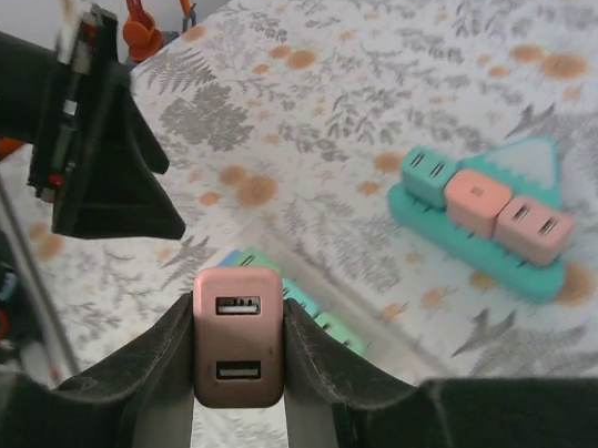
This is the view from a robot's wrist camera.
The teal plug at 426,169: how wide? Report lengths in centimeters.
Around 4 cm across.

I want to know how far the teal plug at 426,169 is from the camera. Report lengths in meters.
0.34 m, roughly.

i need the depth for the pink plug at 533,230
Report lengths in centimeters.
Maybe 29 cm.

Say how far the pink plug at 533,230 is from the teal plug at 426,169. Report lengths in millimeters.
Best guess: 87 mm.

